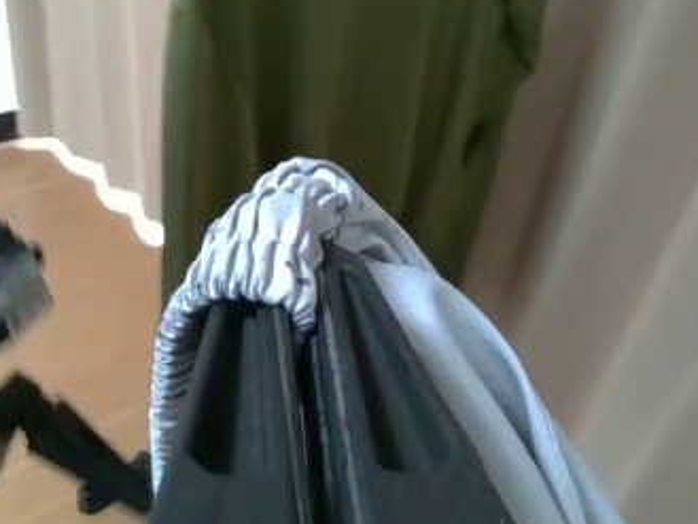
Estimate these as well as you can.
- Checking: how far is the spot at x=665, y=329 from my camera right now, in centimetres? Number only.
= 74.6
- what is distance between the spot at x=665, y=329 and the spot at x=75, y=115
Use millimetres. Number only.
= 1060
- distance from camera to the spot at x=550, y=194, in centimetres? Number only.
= 75.4
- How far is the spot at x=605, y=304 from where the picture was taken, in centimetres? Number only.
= 77.4
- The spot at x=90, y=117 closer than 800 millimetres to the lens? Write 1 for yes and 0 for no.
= 0
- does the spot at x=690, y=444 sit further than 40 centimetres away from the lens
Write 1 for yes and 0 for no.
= 1
